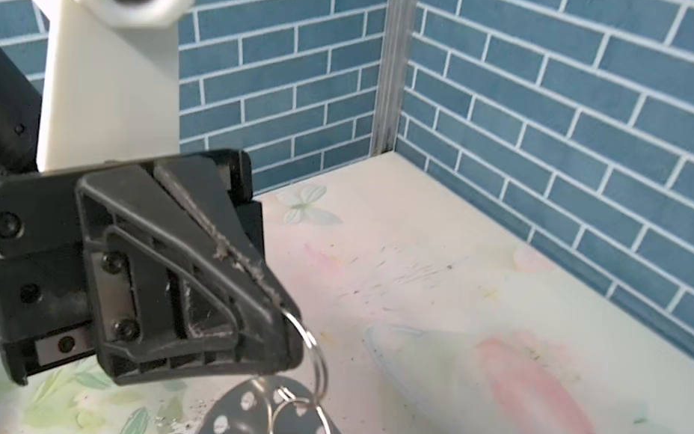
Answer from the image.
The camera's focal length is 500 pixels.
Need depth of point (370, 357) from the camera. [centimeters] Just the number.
56.0
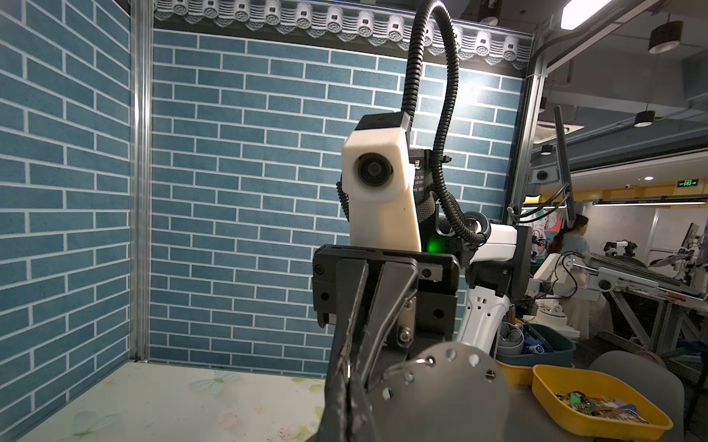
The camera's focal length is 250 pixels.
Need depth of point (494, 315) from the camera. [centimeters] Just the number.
42.3
